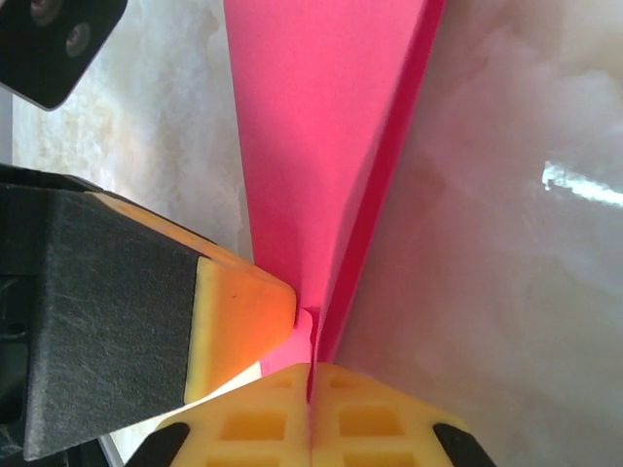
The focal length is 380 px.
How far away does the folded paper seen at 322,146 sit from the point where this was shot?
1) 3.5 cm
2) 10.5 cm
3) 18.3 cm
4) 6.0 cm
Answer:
2
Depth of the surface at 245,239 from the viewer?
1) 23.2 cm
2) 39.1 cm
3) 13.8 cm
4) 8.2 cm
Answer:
3
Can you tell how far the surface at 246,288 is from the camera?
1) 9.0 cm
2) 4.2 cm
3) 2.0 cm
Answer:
1
